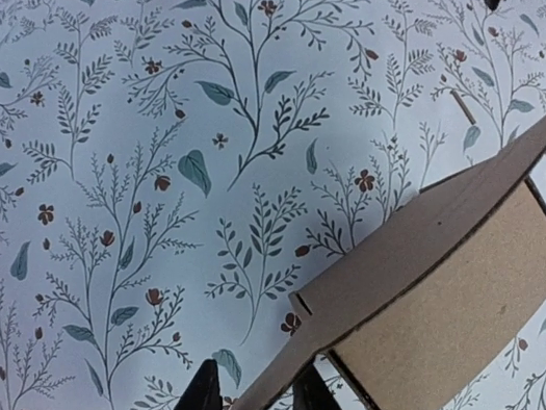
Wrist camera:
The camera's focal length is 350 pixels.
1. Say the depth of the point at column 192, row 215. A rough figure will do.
23 cm
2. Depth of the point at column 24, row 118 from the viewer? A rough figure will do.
25 cm
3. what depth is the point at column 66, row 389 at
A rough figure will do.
21 cm
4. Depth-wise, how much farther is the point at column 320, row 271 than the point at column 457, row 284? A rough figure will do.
10 cm
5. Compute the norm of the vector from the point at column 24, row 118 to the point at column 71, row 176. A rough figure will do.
8 cm
